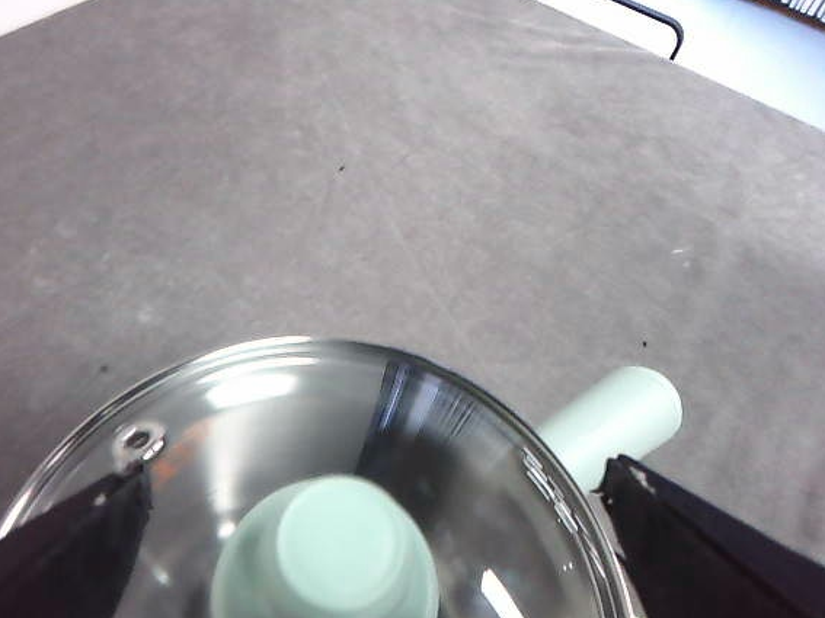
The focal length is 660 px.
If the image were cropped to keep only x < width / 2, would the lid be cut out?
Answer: no
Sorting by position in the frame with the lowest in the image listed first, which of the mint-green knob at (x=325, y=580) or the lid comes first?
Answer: the mint-green knob
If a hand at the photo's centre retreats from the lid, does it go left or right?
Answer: right
